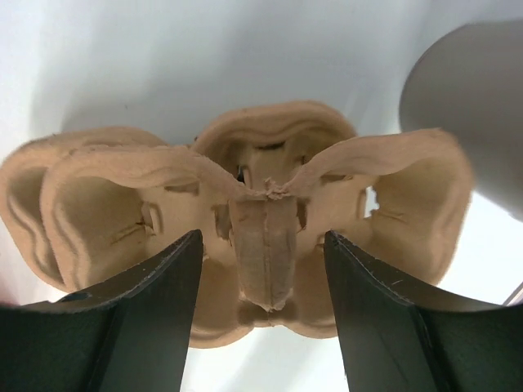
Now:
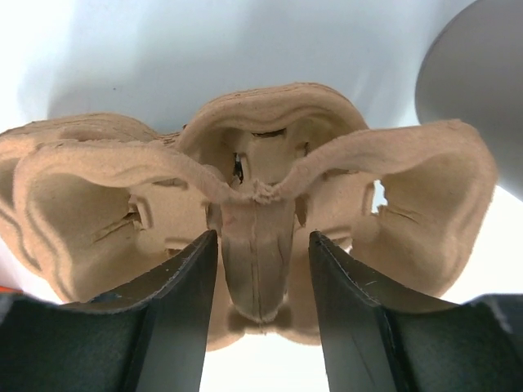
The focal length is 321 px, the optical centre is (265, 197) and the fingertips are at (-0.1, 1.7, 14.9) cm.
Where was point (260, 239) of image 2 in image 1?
[272, 232]
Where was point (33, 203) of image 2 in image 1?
[60, 205]
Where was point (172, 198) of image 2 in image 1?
[183, 203]
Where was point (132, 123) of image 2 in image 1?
[148, 136]
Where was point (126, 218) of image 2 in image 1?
[139, 223]
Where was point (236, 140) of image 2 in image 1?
[239, 154]
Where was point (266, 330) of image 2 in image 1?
[274, 322]
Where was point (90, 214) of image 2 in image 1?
[108, 217]
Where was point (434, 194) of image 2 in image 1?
[419, 196]
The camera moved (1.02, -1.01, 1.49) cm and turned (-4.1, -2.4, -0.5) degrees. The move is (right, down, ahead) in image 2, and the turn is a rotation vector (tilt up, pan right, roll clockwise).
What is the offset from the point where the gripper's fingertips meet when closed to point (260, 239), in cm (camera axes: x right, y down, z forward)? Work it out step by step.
Match in image 1: (272, 232)
Lens distortion: small
Corrected for the turn = (272, 232) rotated by (4.1, 2.4, 0.5) degrees = (285, 209)
Parallax in y = 209 − 239 = -30 px
Pixels from centre = 209 − 197 = 12 px
Depth = (focal length × move down − pixels from centre × move ahead) ÷ parallax = (321 × (-1.01) − 12 × 1.49) ÷ (-30) = (-324.21 − 17.88) ÷ (-30) = -342.09 ÷ (-30) = 11.4 cm
Right of the camera = (x − centre x) × depth ÷ focal length = (260 − 265) × 11.4 ÷ 321 = -0.2 cm
Down from the camera = (y − centre y) × depth ÷ focal length = (239 − 197) × 11.4 ÷ 321 = 1.5 cm
From the fingertips = (right, down, depth) − fingertips = (-0.2, 1.5, 11.4) − (-0.1, 1.7, 14.9) = (-0.1, -0.2, -3.5) cm
Is that point where the fingertips would close? no
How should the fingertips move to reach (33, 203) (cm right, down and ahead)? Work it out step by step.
Match in image 1: (60, 205)
Lens distortion: small
Corrected for the turn = (60, 205) rotated by (4.1, 2.4, 0.5) degrees = (78, 180)
Parallax in x = 78 − 33 = 45 px
Pixels from centre = 78 − 265 = -187 px
Depth = (focal length × move right − pixels from centre × move ahead) ÷ parallax = (321 × 1.02 − (-187) × 1.49) ÷ 45 = (327.42 − (-278.63)) ÷ 45 = 606.05 ÷ 45 = 13.5 cm
Right of the camera ≈ -9.9 cm
Down from the camera ≈ 0.2 cm
From the fingertips = (right, down, depth) − fingertips = (-9.9, 0.2, 13.5) − (-0.1, 1.7, 14.9) = (-9.8, -1.5, -1.4) cm
Is that point where the fingertips would close? no
